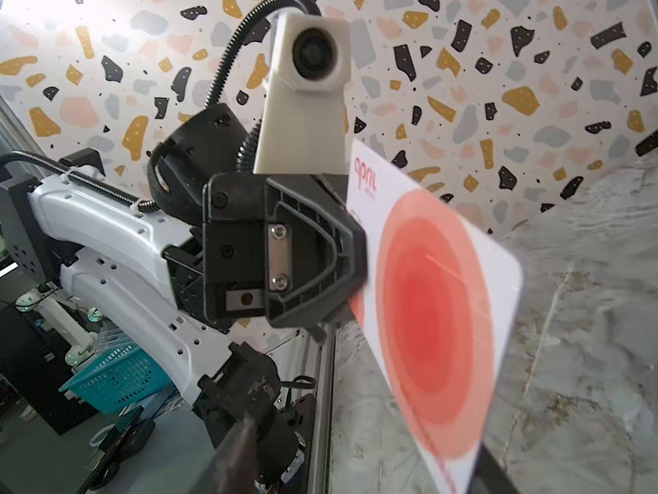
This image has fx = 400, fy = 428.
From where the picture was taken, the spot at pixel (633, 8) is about 58.2cm away.
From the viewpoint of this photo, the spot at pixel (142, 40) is 66.3cm away.
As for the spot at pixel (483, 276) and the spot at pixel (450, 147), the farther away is the spot at pixel (450, 147).
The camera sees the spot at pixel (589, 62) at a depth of 61.5cm.
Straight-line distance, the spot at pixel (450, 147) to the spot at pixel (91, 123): 63.2cm.
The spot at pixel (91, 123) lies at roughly 70.8cm from the camera.
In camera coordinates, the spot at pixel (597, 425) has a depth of 32.7cm.
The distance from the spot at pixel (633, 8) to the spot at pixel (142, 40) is 80.5cm.
